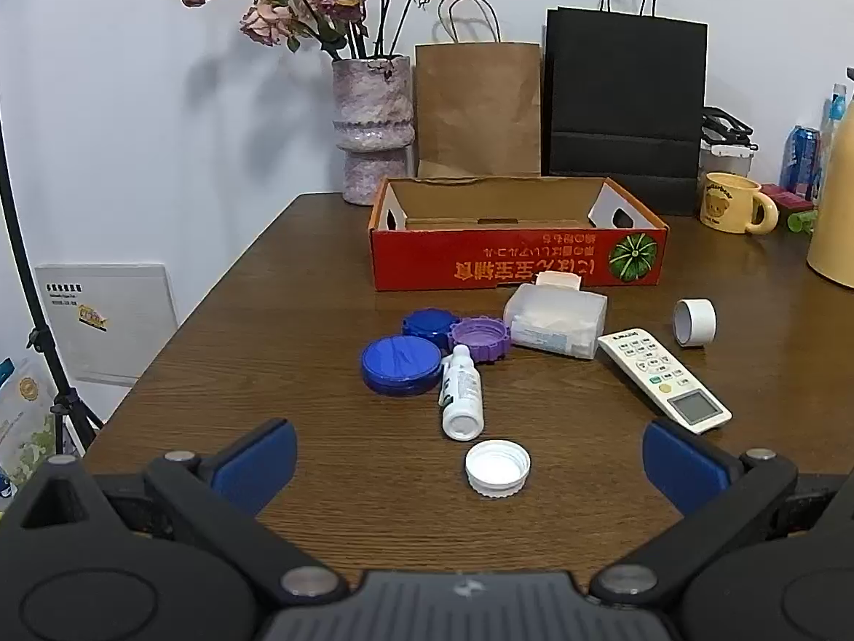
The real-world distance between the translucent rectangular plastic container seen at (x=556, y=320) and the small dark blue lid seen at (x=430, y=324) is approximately 112 mm.
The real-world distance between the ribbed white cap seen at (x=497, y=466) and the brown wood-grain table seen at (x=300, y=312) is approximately 297 mm.
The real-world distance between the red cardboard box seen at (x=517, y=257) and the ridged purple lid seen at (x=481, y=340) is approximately 148 mm.
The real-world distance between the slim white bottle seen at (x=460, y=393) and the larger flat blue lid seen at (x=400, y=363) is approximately 71 mm.
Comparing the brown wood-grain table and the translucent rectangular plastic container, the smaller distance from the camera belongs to the translucent rectangular plastic container.
